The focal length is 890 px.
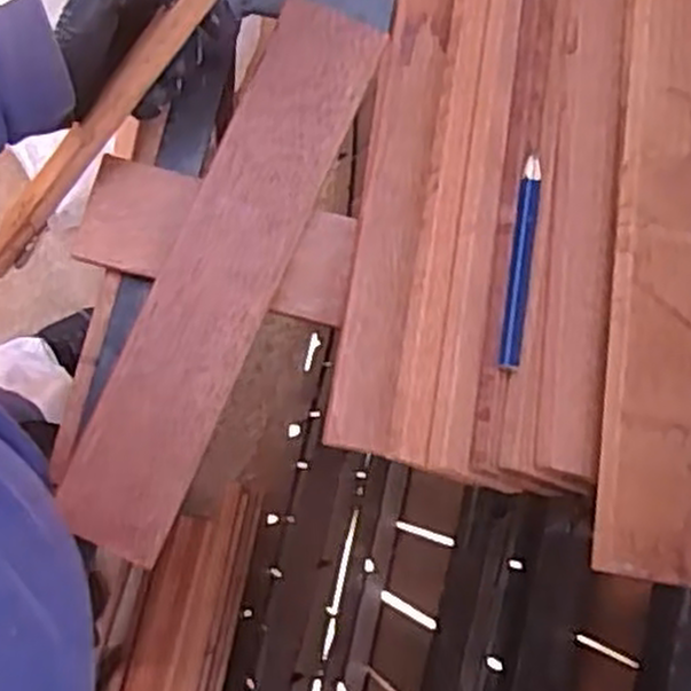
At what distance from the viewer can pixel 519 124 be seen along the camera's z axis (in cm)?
50.3

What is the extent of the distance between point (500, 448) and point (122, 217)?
24.3cm

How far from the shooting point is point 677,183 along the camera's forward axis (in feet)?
1.656

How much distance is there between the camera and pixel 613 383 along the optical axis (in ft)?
1.549

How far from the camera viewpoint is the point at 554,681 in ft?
2.357

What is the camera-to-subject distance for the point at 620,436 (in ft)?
1.528

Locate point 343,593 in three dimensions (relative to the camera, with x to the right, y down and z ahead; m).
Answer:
(-0.007, 0.279, 1.051)

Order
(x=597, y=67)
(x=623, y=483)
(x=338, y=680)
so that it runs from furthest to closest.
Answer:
1. (x=338, y=680)
2. (x=597, y=67)
3. (x=623, y=483)

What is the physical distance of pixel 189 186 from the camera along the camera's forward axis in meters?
0.510

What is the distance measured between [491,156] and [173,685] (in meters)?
0.957

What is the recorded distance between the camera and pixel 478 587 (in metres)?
0.788

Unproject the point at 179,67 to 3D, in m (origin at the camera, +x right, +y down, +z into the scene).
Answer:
(-0.093, -0.156, 0.483)

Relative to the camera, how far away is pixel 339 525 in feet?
3.504

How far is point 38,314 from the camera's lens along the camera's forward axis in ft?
4.172

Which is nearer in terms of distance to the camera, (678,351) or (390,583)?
(678,351)

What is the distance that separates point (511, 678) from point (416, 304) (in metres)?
0.400

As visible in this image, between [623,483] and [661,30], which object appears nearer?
[623,483]

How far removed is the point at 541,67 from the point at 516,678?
0.476 m

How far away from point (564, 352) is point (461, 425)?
0.066m

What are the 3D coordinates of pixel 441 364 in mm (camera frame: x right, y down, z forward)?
(47, 9, 472)

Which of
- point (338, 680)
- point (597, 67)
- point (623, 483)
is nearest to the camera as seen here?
point (623, 483)

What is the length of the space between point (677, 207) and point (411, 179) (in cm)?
14.2

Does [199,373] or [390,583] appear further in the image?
[390,583]
